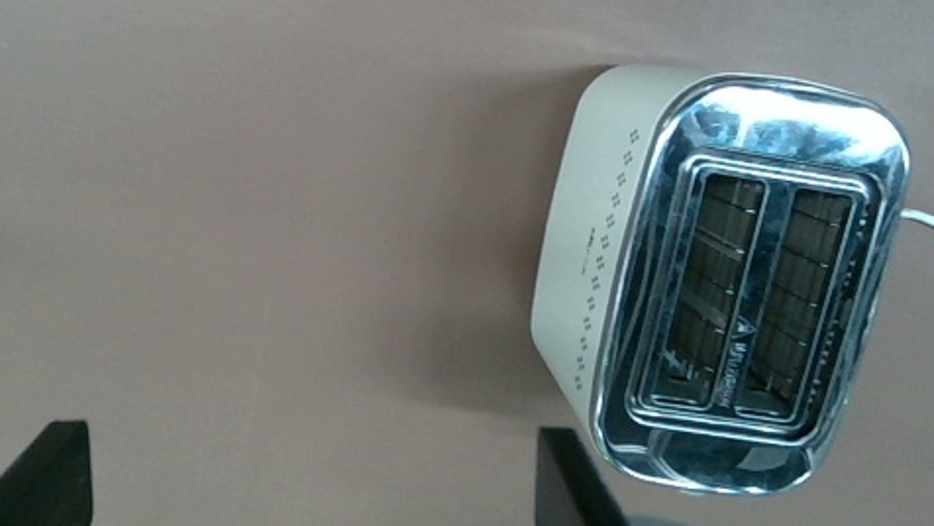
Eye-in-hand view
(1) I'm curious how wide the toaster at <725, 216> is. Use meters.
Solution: 0.211
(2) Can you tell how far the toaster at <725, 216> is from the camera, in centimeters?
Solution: 44.5
